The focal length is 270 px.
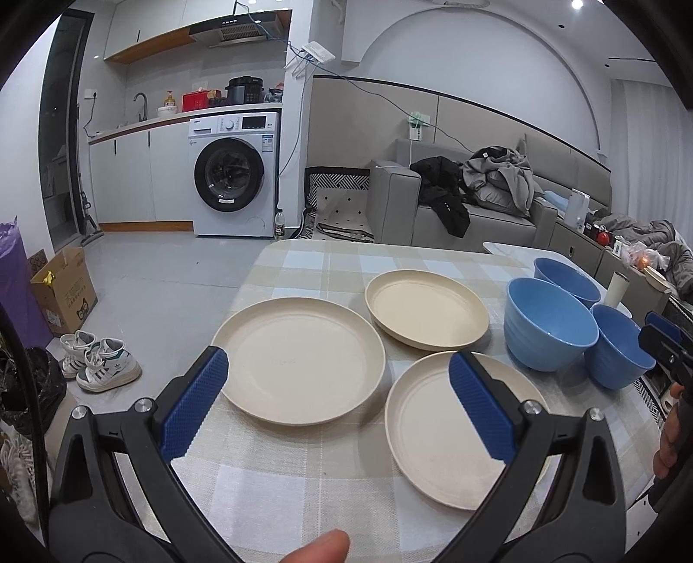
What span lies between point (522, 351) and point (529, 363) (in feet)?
0.083

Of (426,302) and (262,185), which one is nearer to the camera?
(426,302)

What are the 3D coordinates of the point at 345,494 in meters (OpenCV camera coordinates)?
(0.011, 0.223, 0.201)

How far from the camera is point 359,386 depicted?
0.339m

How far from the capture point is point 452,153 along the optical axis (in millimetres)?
2168

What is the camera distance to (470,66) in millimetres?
1814

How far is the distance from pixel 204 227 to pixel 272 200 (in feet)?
2.246

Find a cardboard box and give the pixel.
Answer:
[65,287]

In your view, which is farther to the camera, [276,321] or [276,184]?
[276,184]

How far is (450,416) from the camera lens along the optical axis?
28.4cm

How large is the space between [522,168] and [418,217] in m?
1.376

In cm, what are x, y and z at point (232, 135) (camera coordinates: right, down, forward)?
(-81.5, -110.5, 178.6)

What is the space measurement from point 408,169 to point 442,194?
14.36 inches

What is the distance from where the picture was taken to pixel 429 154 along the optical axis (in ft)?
7.126

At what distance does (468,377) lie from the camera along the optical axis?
0.295 feet

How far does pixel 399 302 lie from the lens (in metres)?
0.534

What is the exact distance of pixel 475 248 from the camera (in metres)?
2.046

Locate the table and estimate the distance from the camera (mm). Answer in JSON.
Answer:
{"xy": [302, 269], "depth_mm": 633}

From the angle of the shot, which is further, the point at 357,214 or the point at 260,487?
the point at 357,214
